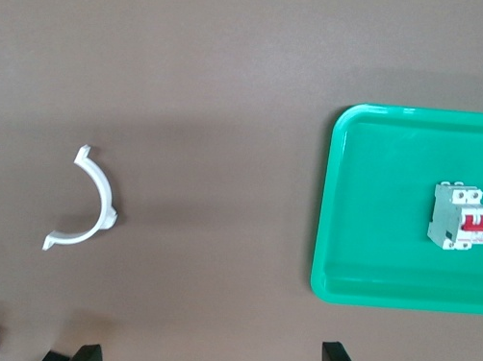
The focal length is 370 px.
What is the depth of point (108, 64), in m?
0.445
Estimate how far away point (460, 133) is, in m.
0.463
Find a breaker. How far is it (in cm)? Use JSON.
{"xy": [459, 216], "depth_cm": 43.3}
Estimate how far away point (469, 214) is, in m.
0.426
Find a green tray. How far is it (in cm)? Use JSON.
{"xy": [326, 224], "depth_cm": 48.1}
